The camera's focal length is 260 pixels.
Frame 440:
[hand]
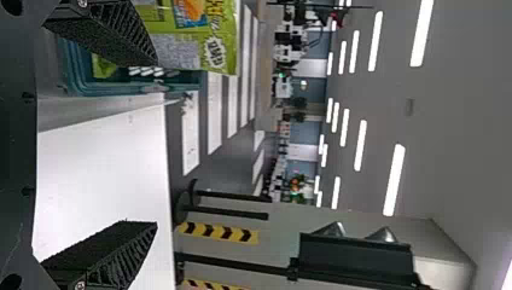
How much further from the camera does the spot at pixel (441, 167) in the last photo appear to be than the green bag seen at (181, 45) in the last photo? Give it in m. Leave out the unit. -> 2.44
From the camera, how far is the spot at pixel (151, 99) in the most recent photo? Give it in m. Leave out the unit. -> 0.61
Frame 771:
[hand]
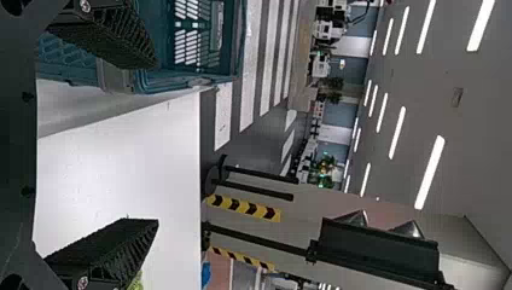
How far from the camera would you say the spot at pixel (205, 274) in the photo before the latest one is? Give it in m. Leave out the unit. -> 2.69
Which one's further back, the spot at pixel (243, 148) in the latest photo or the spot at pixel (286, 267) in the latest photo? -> spot at pixel (243, 148) in the latest photo
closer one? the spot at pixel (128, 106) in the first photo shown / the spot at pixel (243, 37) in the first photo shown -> spot at pixel (128, 106) in the first photo shown
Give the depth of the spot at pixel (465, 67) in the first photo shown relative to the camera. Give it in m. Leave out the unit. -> 2.59
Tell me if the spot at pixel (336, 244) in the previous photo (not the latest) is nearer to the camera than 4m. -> Yes
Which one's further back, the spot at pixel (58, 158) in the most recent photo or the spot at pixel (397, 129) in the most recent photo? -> spot at pixel (397, 129) in the most recent photo
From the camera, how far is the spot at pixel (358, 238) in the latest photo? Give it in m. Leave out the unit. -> 1.71
